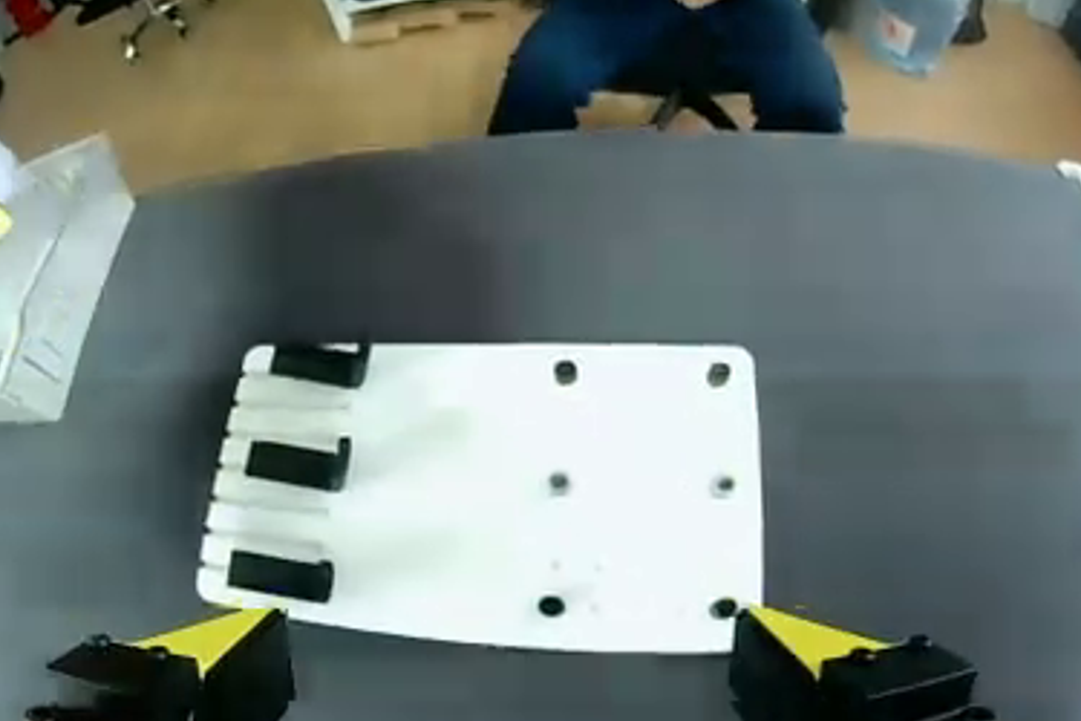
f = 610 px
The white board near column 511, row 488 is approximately 16 cm in width.
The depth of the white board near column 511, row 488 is 30 cm.
